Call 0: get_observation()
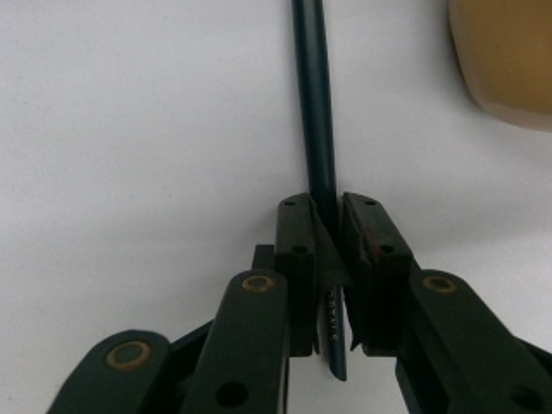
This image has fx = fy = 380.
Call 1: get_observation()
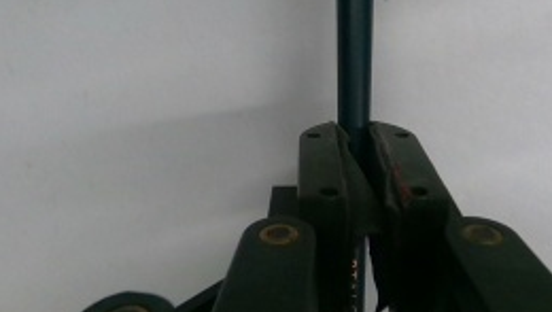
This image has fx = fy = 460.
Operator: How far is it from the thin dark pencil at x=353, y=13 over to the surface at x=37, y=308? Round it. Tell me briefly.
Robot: Around 10cm, point to point.
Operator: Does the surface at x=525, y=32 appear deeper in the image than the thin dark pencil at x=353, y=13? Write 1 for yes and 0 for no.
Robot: 1
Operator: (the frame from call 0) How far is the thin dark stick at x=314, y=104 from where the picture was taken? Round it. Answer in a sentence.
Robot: The depth is 9cm.
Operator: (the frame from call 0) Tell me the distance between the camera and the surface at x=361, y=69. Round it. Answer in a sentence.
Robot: It's roughly 10cm from the lens.
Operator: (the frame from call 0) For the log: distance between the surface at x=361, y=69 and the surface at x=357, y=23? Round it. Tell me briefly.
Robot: approx 1cm
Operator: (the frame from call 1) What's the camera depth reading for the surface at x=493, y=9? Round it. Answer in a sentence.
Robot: The depth is 12cm.
